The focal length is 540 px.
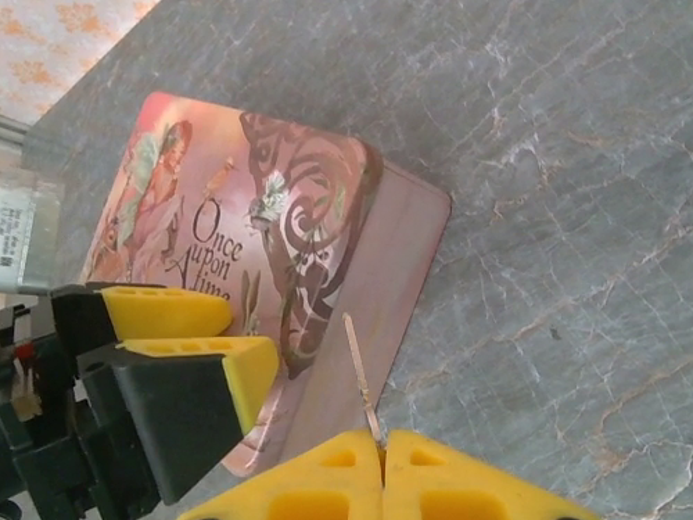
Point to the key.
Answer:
(362, 368)

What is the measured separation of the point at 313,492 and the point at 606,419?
21.3cm

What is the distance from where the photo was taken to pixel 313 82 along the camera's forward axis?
1.395 feet

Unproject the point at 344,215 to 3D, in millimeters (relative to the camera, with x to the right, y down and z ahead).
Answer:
(-1, -21, 256)

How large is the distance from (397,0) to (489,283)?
0.221 meters

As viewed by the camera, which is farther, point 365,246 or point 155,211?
point 155,211

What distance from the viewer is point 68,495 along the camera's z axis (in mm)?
193

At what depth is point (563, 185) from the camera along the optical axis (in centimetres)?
27.4

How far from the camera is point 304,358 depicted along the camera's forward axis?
0.266m

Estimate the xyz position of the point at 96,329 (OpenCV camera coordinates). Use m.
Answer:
(-0.118, 0.033, 0.264)

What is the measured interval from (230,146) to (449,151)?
0.434ft

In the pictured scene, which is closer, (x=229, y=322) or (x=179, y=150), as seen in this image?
(x=229, y=322)

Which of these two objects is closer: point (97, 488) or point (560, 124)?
point (97, 488)

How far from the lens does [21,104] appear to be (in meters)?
0.849

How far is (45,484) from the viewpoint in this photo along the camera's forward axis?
187mm

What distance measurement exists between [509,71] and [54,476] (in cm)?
29.2

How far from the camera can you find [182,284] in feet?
1.106

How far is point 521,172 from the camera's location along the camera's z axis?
29.2cm
